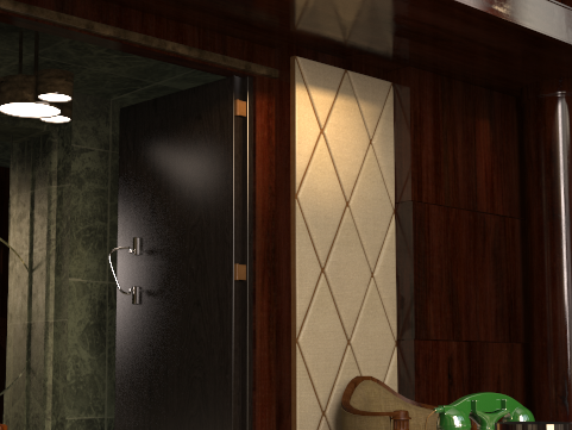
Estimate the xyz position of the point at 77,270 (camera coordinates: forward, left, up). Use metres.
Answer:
(5.41, 1.07, -0.29)

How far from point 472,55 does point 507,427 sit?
350 centimetres

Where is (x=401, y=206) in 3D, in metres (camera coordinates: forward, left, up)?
(4.68, -0.51, 0.04)

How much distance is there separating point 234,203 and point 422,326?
3.31 feet

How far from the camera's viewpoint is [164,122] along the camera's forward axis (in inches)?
184

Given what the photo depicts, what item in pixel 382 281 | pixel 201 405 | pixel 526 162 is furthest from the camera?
pixel 526 162

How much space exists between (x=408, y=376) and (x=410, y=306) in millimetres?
305

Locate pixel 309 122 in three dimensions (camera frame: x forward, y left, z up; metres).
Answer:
(4.41, -0.10, 0.38)

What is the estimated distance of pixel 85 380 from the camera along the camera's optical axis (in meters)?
5.36

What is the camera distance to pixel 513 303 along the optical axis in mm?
5060

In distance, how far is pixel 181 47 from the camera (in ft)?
13.6

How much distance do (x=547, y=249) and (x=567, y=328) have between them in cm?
37

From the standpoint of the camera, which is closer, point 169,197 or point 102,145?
point 169,197

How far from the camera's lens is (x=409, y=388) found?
4536 mm

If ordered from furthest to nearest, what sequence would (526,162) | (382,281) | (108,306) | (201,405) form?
(108,306) > (526,162) > (382,281) > (201,405)

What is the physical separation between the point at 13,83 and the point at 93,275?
137 centimetres

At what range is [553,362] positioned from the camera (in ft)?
15.6

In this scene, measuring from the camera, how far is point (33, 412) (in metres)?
5.42

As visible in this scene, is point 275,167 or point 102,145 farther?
point 102,145

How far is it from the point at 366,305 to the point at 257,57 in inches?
45.0

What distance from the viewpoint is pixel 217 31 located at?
14.0ft

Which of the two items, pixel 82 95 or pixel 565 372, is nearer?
pixel 565 372

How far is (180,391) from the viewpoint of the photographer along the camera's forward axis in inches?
173
